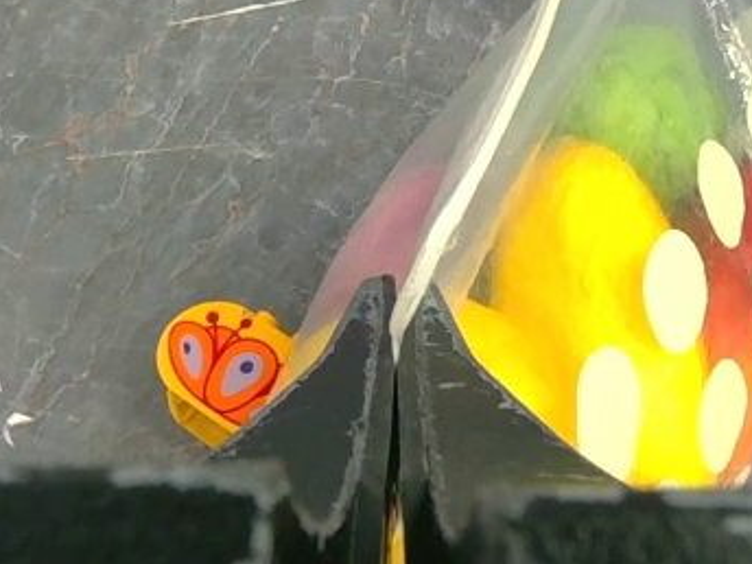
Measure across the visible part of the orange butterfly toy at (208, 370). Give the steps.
True span ≈ 4.5 cm
Edge pixels: (170, 409), (266, 313)
Span in pixels = √((266 - 170)² + (409 - 313)²) = 136 px
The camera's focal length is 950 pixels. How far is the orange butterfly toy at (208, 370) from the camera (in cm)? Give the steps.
Distance from the camera = focal length · true span / span in pixels = 950 · 4.5 / 136 = 31.4 cm
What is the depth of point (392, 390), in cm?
10.1
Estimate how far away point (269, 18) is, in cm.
46.0
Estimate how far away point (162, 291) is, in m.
0.368
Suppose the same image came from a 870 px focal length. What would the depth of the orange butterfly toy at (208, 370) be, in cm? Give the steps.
Distance from the camera = focal length · true span / span in pixels = 870 · 4.5 / 136 = 28.8 cm
